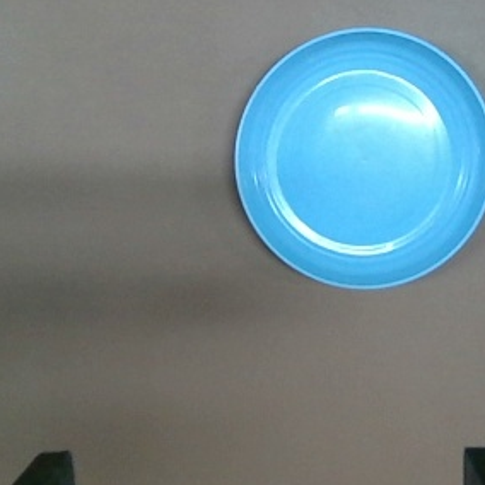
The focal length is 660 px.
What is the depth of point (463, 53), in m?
0.506
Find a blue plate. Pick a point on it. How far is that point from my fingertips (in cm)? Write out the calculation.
Where the fingertips would meet: at (271, 458), depth ≈ 16.4 cm
Blue plate: at (366, 161), depth ≈ 51.5 cm
Ahead = object depth − fingertip depth = 51.5 − 16.4 = 35.1 cm
Right of the fingertips ≈ 5.1 cm
Down from the fingertips ≈ -10.4 cm
Straight-line distance = √(ahead² + right² + down²) = √(35.1² + 5.1² + (-10.4)²) = 37.0 cm
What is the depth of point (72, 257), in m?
0.536
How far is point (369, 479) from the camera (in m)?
0.563
